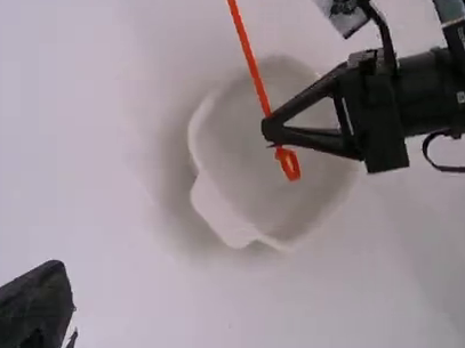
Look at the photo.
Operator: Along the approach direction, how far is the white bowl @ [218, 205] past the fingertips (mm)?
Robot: 194
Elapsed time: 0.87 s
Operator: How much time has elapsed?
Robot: The elapsed time is 0.87 s.
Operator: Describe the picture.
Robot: A black robot gripper is at a thin orange-red stick-like object over a white bowl on a pale surface, with another dark object in the lower-left corner.
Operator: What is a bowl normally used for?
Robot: Holding food or liquids
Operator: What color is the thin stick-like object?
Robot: It is orange-red.
